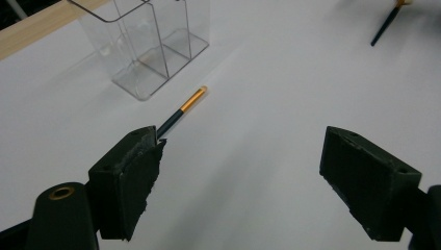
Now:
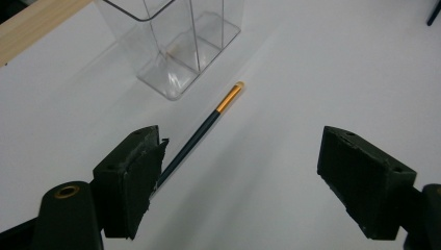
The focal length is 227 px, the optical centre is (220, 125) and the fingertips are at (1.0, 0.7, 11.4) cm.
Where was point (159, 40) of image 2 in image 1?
[133, 50]
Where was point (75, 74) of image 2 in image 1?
[55, 77]
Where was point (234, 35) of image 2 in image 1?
[203, 48]
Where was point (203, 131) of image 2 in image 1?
[167, 127]
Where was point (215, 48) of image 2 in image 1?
[185, 58]
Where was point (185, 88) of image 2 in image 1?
[154, 90]
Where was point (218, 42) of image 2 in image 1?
[187, 52]
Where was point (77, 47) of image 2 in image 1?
[60, 55]
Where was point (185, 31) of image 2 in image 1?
[158, 45]
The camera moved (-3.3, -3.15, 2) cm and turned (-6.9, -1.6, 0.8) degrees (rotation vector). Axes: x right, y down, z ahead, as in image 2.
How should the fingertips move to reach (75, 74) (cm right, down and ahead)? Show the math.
In image 1: (55, 77)
Lens distortion: small
Corrected for the turn = (55, 77) rotated by (6.9, 1.6, -0.8) degrees = (59, 51)
Disparity in y = 51 - 74 = -23 px
Pixels from centre = 51 - 125 = -74 px
Depth = (focal length × move down - pixels from centre × move ahead) / disparity = (227 × (-3.15) - (-74) × 2) / (-23) = (-715.05 - (-148)) / (-23) = -567.05 / (-23) = 24.7 cm
Right of the camera ≈ -16.0 cm
Down from the camera ≈ -5.6 cm
Offset = (right, down, depth) - fingertips = (-16.0, -5.6, 24.7) - (1.0, 0.7, 11.4) = (-17.0, -6.3, 13.3) cm
Would closing now pinch that exact spot? no
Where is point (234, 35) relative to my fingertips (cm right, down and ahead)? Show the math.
In image 1: (203, 48)
Lens distortion: small
Corrected for the turn = (203, 48) rotated by (6.9, 1.6, -0.8) degrees = (207, 16)
Disparity in x = 207 - 234 = -27 px
Pixels from centre = 207 - 220 = -13 px
Depth = (focal length × move right - pixels from centre × move ahead) / disparity = (227 × (-3.3) - (-13) × 2) / (-27) = (-749.1 - (-26)) / (-27) = -723.1 / (-27) = 26.8 cm
Right of the camera = (x - centre x) × depth / focal length = (234 - 220) × 26.8 / 227 = 1.7 cm
Down from the camera = (y - centre y) × depth / focal length = (35 - 125) × 26.8 / 227 = -10.6 cm
Offset = (right, down, depth) - fingertips = (1.7, -10.6, 26.8) - (1.0, 0.7, 11.4) = (0.7, -11.3, 15.4) cm
Would closing now pinch that exact spot? no
